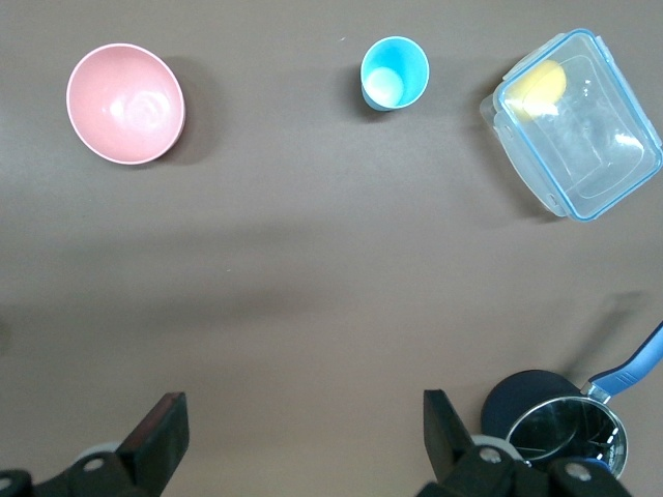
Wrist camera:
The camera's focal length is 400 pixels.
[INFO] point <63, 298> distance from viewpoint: 56.2 cm
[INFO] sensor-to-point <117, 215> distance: 54.5 cm
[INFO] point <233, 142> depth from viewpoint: 53.3 cm
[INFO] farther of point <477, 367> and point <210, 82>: point <477, 367>
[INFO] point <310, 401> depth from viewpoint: 60.1 cm
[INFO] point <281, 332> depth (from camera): 58.1 cm
